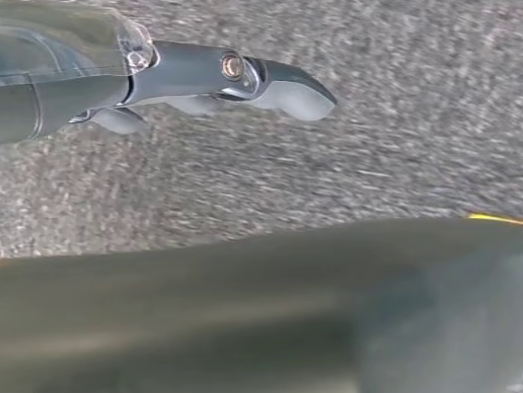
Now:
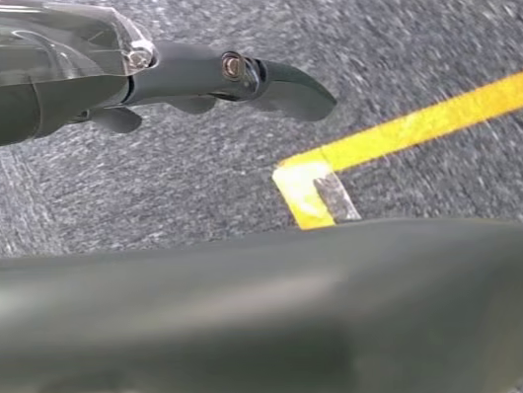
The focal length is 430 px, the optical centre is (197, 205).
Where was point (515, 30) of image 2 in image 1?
out of view
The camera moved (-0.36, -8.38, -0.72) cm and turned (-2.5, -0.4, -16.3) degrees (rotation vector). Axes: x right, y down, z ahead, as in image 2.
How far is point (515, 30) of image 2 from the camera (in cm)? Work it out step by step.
In image 1: out of view, so can't triangulate
Estimated depth ~ 30.1 cm
